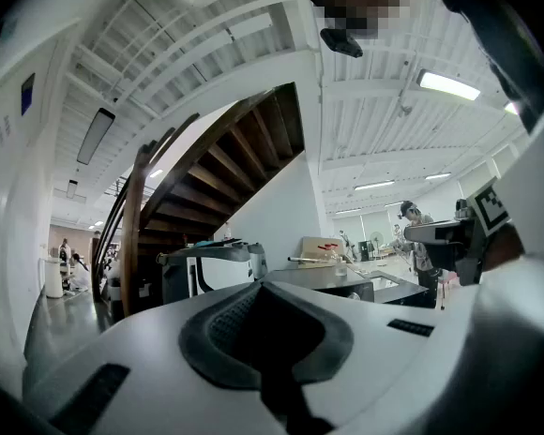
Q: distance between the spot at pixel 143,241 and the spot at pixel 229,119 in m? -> 1.67 m.
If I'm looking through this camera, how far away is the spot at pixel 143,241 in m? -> 1.32 m.
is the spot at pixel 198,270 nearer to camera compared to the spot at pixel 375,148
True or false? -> True.
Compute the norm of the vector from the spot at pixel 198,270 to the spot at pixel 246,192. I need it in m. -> 1.56 m.
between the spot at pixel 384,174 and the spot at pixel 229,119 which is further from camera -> The spot at pixel 384,174.
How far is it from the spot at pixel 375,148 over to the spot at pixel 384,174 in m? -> 1.54 m.
